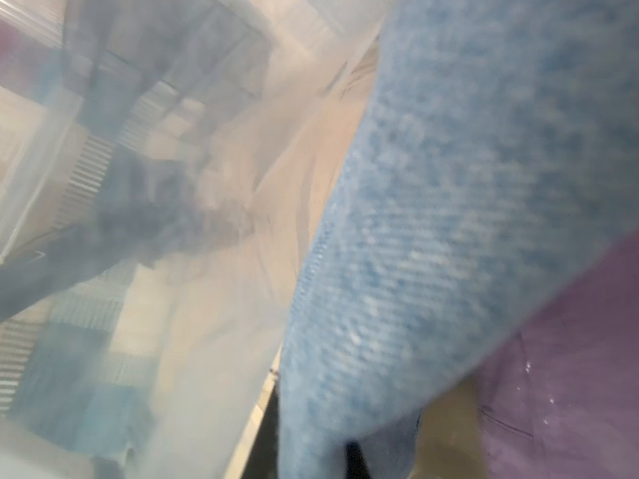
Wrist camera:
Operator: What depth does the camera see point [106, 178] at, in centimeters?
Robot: About 67.3 centimeters from the camera.
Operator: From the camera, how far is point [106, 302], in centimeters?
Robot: 69.2 centimeters.
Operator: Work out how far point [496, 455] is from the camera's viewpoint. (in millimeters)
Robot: Estimated at 219 millimeters.
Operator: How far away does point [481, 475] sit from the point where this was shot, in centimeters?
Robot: 22.6 centimeters from the camera.
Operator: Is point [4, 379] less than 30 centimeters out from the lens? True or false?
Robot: False.
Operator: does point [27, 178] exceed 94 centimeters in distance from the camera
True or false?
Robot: False.
